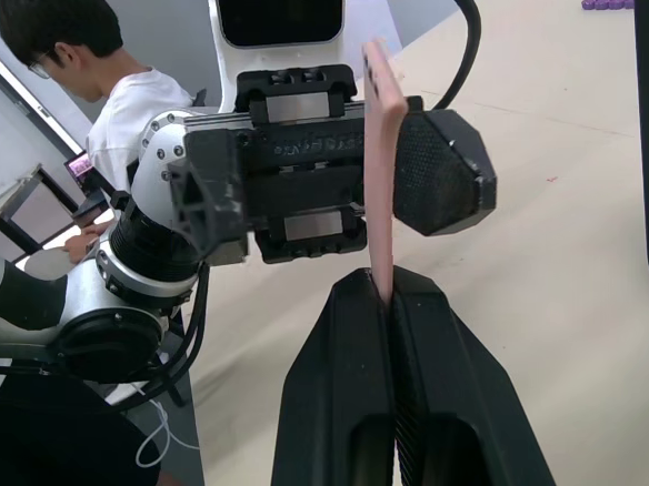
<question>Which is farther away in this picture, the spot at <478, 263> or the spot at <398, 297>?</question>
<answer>The spot at <478, 263>.</answer>
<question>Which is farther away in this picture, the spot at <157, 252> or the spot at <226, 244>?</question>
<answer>The spot at <157, 252>.</answer>
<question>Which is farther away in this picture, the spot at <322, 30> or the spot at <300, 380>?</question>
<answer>The spot at <322, 30>.</answer>
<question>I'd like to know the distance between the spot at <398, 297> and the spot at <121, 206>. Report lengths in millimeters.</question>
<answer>238mm.</answer>
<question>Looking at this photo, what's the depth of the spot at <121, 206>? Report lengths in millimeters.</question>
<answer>268mm.</answer>
